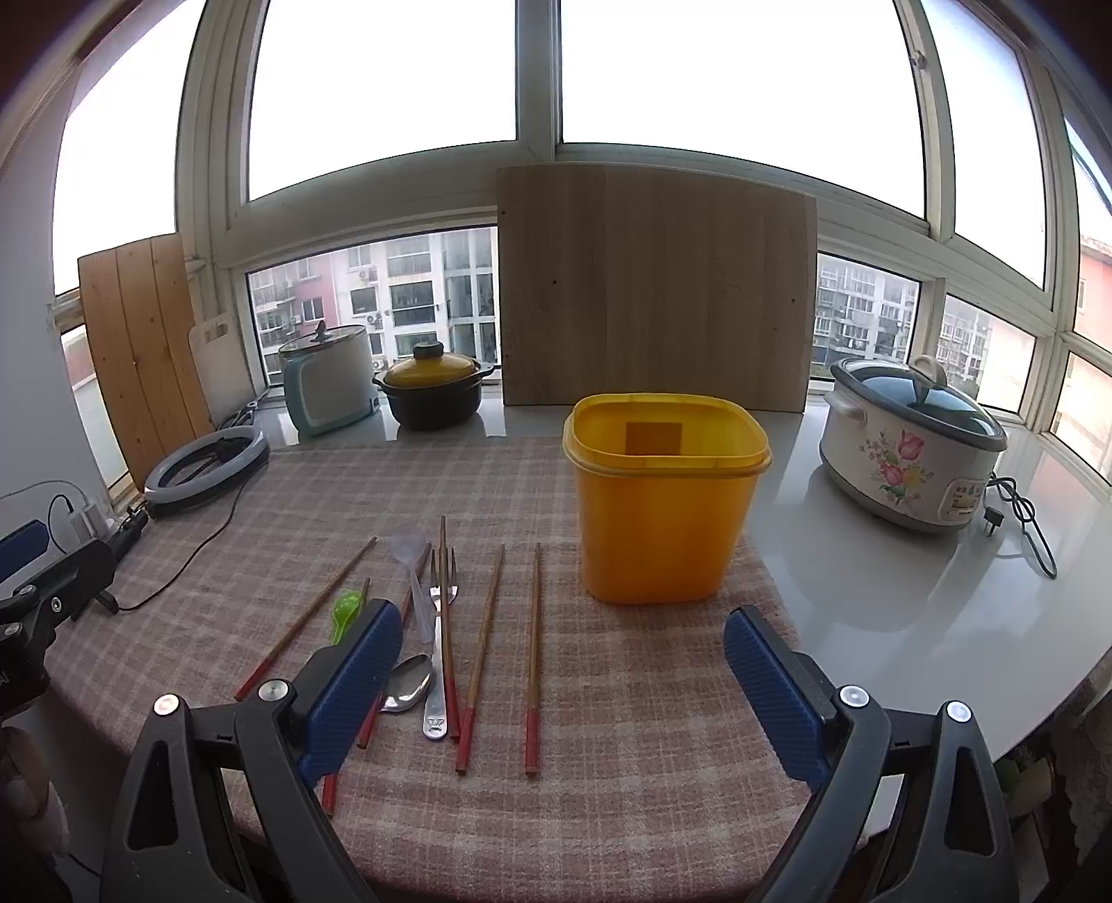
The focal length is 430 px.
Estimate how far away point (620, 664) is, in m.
0.28
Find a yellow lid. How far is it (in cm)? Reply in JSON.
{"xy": [430, 368], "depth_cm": 60.0}
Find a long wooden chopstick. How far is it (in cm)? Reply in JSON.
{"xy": [492, 590], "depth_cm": 34.3}
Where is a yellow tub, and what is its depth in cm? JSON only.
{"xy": [666, 468], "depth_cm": 24.4}
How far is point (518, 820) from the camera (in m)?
0.18
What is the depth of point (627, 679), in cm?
26.7
